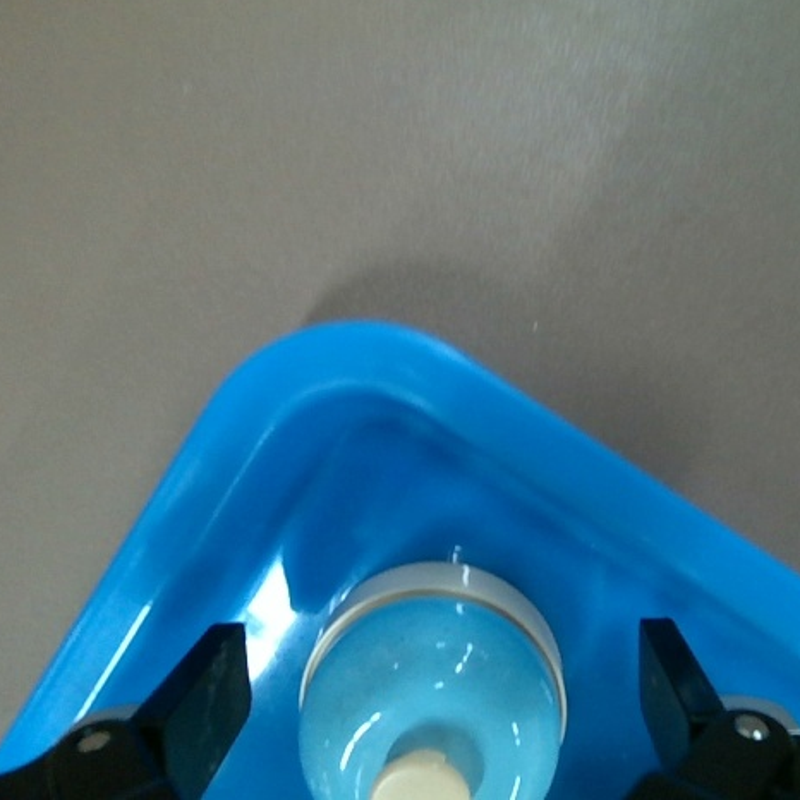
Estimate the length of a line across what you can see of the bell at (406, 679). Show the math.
Actual span ≈ 6.0 cm
Endpoints: (303, 679), (563, 679)
Apparent span = 563 − 303 = 260 px
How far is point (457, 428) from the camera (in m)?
0.131
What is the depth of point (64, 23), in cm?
15.1
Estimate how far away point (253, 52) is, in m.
0.152
